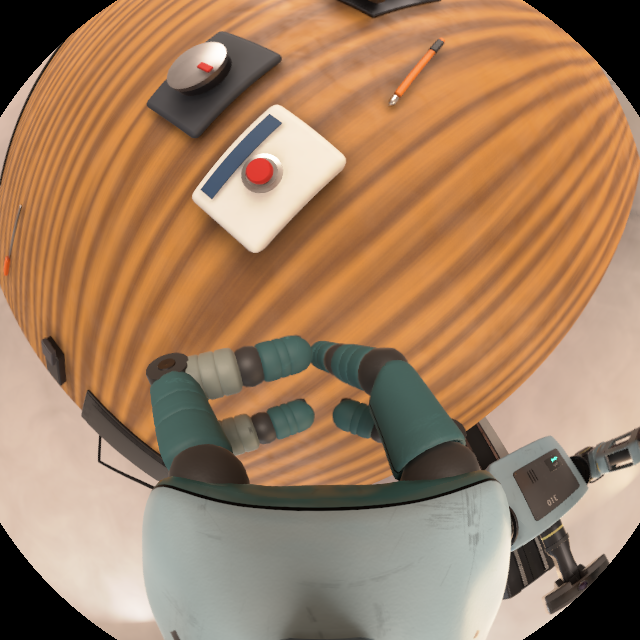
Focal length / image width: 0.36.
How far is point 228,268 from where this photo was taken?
222 millimetres

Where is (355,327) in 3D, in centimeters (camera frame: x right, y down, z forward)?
(3.9, 0.8, 25.2)

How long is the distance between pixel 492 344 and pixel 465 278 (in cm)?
12.3

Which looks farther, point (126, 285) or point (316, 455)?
point (316, 455)

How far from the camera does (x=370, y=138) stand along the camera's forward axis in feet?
0.551

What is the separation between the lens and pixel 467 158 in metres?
0.168

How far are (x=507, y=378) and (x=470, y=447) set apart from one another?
16.57 inches

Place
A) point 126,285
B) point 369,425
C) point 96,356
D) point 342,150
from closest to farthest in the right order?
point 369,425
point 342,150
point 126,285
point 96,356

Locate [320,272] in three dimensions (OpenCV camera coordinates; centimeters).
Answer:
(0.1, -4.8, 22.6)

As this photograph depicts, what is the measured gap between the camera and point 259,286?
23.1cm

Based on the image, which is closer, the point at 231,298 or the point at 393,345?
the point at 231,298

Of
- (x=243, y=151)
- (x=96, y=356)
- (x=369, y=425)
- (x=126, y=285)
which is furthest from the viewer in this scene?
(x=96, y=356)

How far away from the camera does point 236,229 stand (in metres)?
0.178

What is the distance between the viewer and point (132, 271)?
21.8cm

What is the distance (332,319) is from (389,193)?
14.5 cm

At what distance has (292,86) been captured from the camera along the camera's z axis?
14.1cm

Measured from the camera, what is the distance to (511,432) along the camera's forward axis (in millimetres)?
871

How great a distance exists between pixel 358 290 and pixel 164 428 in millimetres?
214

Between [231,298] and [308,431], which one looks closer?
[231,298]

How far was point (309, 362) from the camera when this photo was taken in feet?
0.295

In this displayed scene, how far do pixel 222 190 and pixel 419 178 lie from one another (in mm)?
188

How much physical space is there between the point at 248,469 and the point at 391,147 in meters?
0.570

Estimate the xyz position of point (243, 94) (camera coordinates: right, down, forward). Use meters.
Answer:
(-0.078, -0.230, 0.142)
